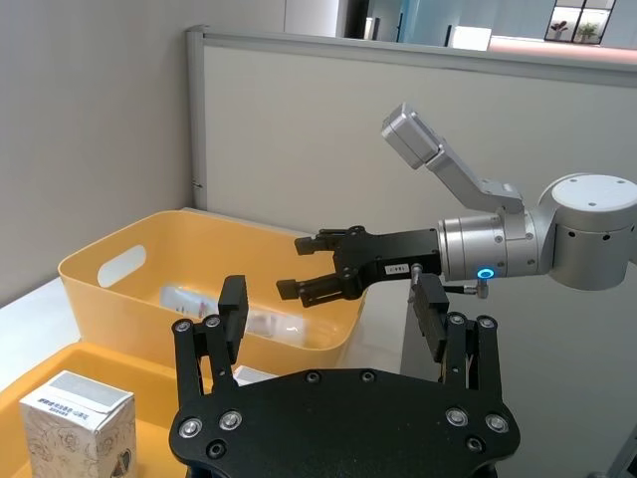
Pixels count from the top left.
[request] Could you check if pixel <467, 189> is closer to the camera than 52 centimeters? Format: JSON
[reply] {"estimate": true}
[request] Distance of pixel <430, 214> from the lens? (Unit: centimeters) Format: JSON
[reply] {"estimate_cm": 66.6}
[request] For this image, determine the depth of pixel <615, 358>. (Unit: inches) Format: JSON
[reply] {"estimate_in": 27.0}
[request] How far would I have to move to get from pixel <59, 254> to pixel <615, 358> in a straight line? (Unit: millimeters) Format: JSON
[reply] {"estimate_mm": 914}
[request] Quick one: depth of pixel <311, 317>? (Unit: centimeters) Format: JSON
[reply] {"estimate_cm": 51.4}
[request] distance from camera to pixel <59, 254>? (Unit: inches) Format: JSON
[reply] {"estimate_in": 21.0}
